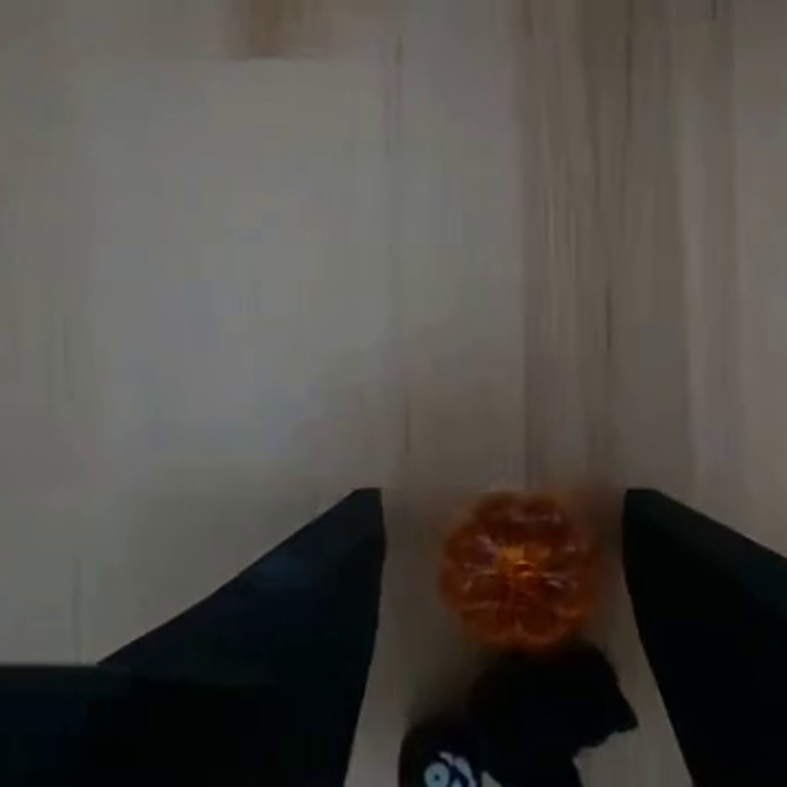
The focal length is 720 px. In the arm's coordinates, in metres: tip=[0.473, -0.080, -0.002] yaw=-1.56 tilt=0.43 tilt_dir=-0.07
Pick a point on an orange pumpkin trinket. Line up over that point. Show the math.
Orange pumpkin trinket: pixel (519, 571)
Going straight down, the gripper lands at: (504, 516)
Offset right in the image ≈ 0.001 m
Offset up in the image ≈ -0.006 m
Image right, in the arm's axes = (cos(yaw), sin(yaw)) = (cos(-1.56), sin(-1.56)) = (0.011, -1.000)
Image up, in the arm's axes = (-sin(yaw), cos(yaw)) = (1.000, 0.011)
Move = offset right × image right + offset up × image up = 0.001 × (0.011, -1.000) + (-0.006) × (1.000, 0.011) = (-0.006, -0.001) m
Goal = tip + move = (0.473, -0.080) + (-0.006, -0.001) = (0.467, -0.081) m
Distance to move = √((-0.006)² + (-0.001)²) = 0.006 m
Lined up before moving (within 0.02 m)? 0.006 < 0.02, so yes
